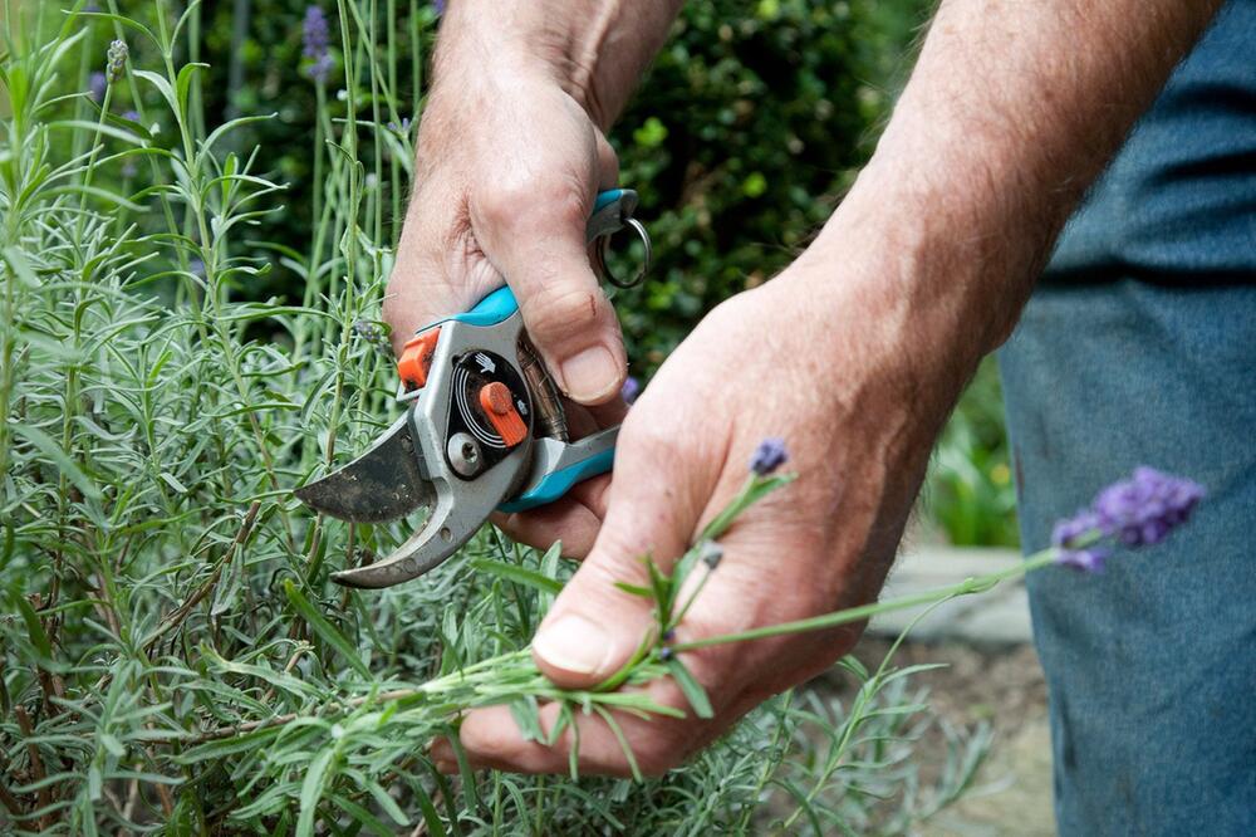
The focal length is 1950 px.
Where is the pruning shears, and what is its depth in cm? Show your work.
Location: (472, 426)
Opposite edges: (348, 585), (634, 192)
Apparent span = √((634 − 348)² + (585 − 192)²) = 486 px
Real span ≈ 15.0 cm
Depth = focal length × real span ÷ apparent span = 1950 × 15.0 ÷ 486 = 60.2 cm
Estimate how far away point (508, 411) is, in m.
0.614
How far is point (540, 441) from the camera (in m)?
0.633
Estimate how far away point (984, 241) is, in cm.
57.2
